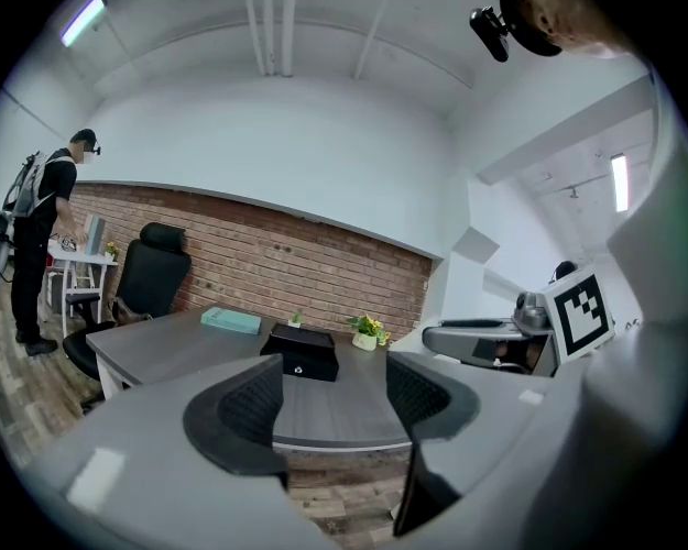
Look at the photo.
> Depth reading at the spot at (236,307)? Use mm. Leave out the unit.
936
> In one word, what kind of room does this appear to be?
Office
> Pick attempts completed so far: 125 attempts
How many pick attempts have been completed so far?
So far, 125 pick attempts have been completed.
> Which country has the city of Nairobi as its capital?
Kenya
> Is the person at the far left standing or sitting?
Standing
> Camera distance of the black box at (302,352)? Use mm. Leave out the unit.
571
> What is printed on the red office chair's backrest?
The office chair is black, not red.
